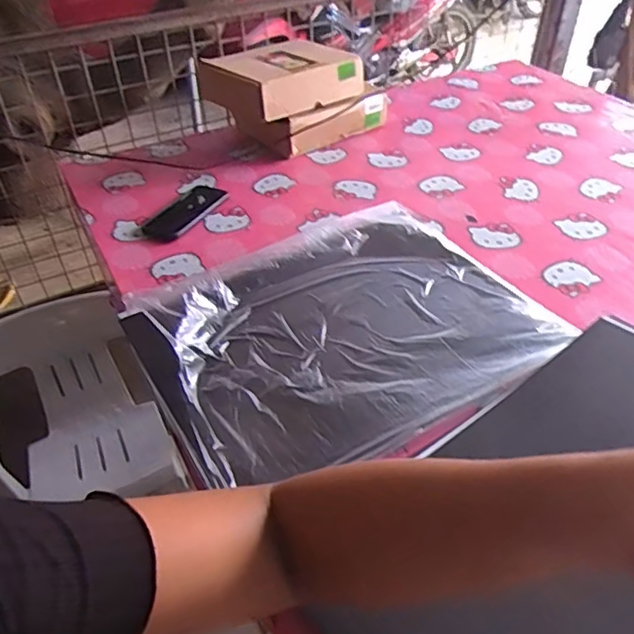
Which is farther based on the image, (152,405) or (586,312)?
(152,405)

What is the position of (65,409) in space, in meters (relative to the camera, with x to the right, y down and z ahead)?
(-0.625, 0.229, 1.434)

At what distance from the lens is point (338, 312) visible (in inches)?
32.71

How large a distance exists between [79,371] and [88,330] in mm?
113

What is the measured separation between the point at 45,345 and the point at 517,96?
1.299 m

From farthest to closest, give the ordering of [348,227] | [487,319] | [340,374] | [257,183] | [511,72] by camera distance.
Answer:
[511,72] > [257,183] > [348,227] > [487,319] > [340,374]

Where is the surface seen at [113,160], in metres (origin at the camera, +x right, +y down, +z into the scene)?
(-0.411, -0.316, 1.169)

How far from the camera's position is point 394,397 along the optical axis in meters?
0.705

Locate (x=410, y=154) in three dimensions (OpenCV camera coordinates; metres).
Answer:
(0.193, -0.335, 1.192)

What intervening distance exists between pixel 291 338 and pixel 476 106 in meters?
0.903

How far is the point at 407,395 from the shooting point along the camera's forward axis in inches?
27.84

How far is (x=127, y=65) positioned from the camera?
1224mm

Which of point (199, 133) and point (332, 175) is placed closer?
point (332, 175)

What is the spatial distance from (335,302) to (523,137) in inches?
26.87

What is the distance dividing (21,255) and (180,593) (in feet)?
4.085

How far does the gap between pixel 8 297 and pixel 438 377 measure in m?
1.090

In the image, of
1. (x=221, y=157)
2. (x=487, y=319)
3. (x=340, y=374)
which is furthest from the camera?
(x=221, y=157)

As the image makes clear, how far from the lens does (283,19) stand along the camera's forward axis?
131.4 centimetres

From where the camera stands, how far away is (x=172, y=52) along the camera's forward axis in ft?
4.052

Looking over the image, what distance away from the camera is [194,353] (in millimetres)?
741

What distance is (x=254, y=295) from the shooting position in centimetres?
86.1

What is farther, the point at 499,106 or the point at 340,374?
the point at 499,106

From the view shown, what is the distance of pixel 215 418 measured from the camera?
0.693 metres
